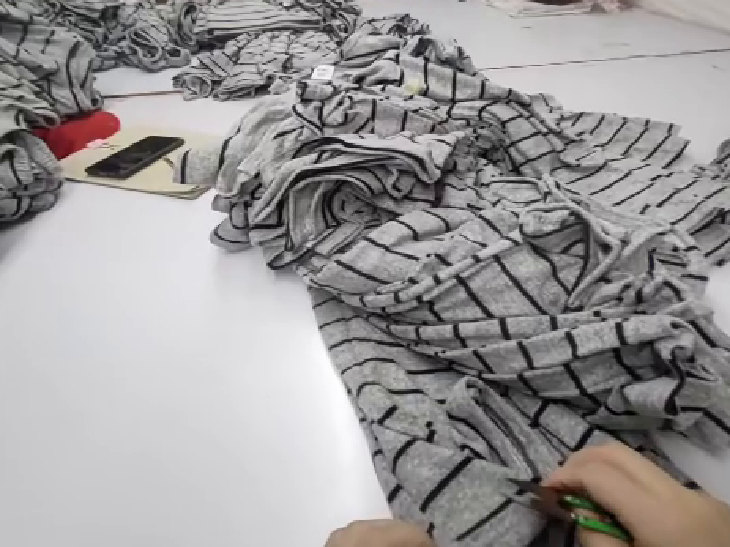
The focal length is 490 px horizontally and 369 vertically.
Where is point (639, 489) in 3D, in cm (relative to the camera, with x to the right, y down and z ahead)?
(14.2, 14.4, 26.4)

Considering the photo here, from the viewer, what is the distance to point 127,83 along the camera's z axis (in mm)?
1186

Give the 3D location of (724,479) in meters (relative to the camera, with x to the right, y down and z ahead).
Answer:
(0.266, 0.198, 0.372)

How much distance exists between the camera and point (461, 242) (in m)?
0.43

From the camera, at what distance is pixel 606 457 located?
0.944ft

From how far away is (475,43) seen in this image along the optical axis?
138.4 centimetres

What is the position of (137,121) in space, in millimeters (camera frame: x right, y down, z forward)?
(-460, -416, 992)

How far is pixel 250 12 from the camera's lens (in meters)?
1.14

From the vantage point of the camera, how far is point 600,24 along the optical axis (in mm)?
1456

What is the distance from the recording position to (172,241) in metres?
0.68

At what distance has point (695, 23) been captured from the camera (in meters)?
1.33

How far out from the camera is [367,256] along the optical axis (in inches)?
17.26
